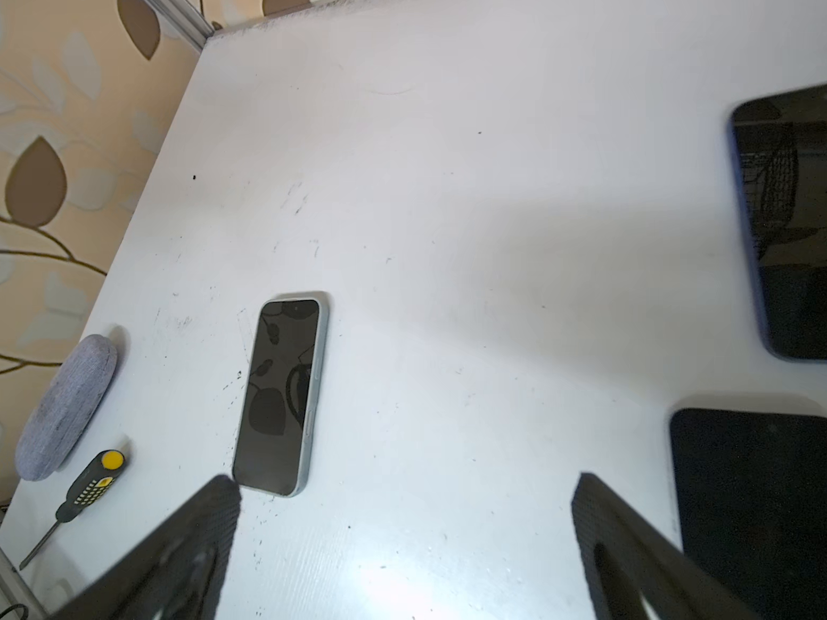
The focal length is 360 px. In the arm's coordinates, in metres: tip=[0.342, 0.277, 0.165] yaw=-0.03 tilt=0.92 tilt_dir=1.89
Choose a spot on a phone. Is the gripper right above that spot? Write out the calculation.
Phone: pixel (281, 394)
Where the gripper would land: (497, 464)
Offset right in the image ~ -0.171 m
Offset up in the image ~ 0.048 m
Image right, in the arm's axes = (cos(yaw), sin(yaw)) = (cos(-0.03), sin(-0.03)) = (1.000, -0.030)
Image up, in the arm's axes = (-sin(yaw), cos(yaw)) = (0.030, 1.000)
Move = offset right * image right + offset up * image up = -0.171 * (1.000, -0.030) + 0.048 * (0.030, 1.000) = (-0.170, 0.053) m
Target = tip + move = (0.342, 0.277) + (-0.170, 0.053) = (0.172, 0.330) m
Length of the move = sqrt((-0.170)**2 + 0.053**2) = 0.178 m
Lined up (within 0.02 m)? 0.178 >= 0.02, so no
